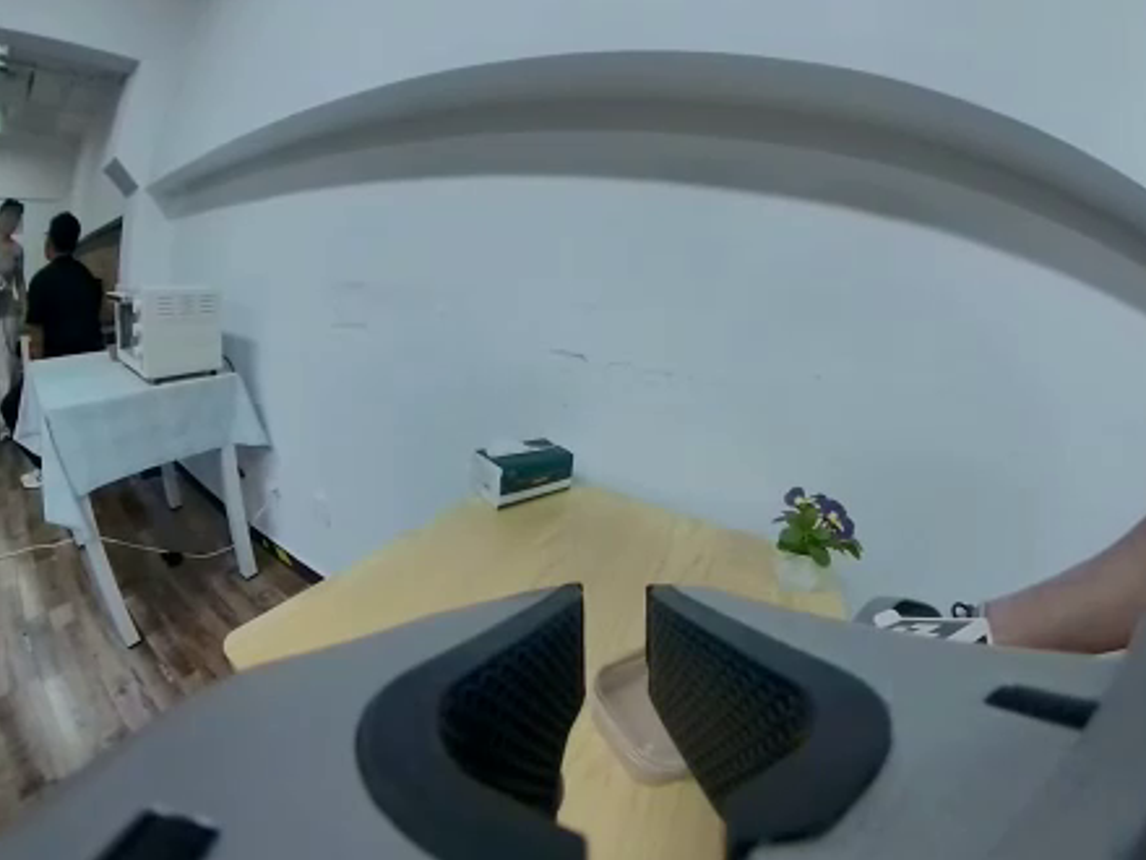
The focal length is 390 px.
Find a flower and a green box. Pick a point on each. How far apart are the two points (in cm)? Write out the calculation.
Flower: pixel (819, 522), depth ≈ 47.0 cm
Green box: pixel (522, 475), depth ≈ 62.2 cm
Offset in the image plane ≈ 41.9 cm
Depth offset = 62.2 − 47.0 = 15.2 cm
Distance = √(offset in the image plane² + depth offset²) = √(41.9² + 15.2²) = 44.6 cm
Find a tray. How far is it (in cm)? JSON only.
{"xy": [634, 707], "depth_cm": 29.6}
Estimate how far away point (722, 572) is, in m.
0.538
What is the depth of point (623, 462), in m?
0.733
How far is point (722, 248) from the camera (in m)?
0.623
